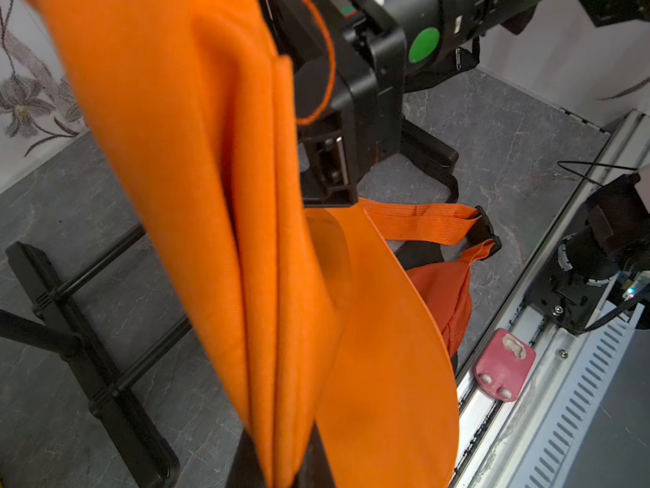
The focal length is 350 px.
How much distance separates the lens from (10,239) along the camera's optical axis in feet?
1.622

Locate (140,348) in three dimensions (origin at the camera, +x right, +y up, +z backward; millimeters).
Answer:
(-245, -129, -444)

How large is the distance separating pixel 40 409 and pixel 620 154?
910 millimetres

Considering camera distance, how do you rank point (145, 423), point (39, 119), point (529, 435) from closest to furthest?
point (145, 423)
point (529, 435)
point (39, 119)

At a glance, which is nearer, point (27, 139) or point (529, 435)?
point (529, 435)

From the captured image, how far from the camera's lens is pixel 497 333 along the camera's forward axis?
0.481m

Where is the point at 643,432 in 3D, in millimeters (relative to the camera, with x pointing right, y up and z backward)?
(353, -197, -455)

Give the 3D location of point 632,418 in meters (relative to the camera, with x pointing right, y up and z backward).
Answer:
(0.347, -0.185, -0.461)

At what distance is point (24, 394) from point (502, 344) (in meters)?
0.603

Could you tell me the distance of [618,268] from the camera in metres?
0.475

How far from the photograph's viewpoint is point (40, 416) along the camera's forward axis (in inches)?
15.89

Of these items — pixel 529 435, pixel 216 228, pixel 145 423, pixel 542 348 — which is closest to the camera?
pixel 216 228

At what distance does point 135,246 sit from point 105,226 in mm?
65

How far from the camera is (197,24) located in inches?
2.23

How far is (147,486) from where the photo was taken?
1.171 ft

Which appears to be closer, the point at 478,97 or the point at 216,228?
the point at 216,228

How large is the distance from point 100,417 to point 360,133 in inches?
16.92

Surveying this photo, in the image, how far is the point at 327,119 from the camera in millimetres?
116

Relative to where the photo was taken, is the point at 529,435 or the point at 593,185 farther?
the point at 593,185

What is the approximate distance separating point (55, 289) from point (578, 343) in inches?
26.95

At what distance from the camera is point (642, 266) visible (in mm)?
432

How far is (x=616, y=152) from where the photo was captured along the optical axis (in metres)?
0.622

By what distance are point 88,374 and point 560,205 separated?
688mm
